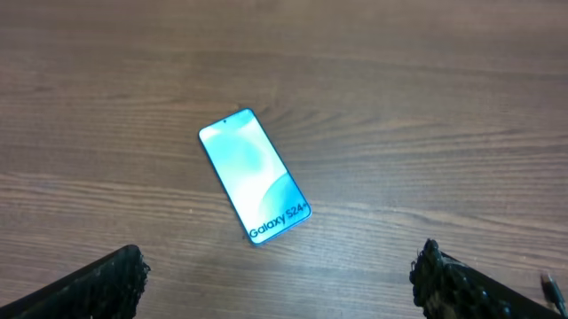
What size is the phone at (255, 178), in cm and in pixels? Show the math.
Real span ≈ 15.6 cm
Edges: (224, 118), (284, 231)
Span in the image = sqrt((284 - 224)^2 + (231 - 118)^2) = 128 px
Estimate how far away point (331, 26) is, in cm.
43.6
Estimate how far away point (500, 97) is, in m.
0.393
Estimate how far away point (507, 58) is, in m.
0.419
